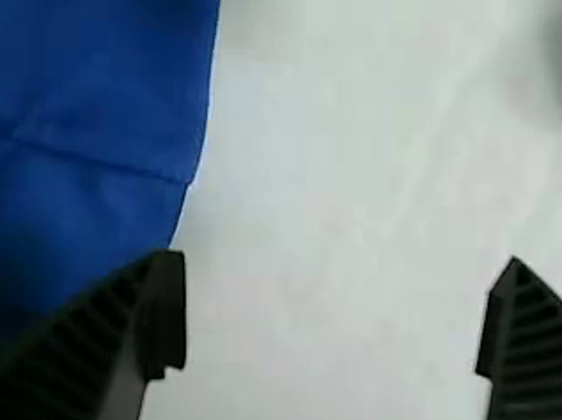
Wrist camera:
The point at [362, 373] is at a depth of 20.0 cm.
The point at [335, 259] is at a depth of 18.9 cm.
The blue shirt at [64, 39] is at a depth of 15.1 cm.
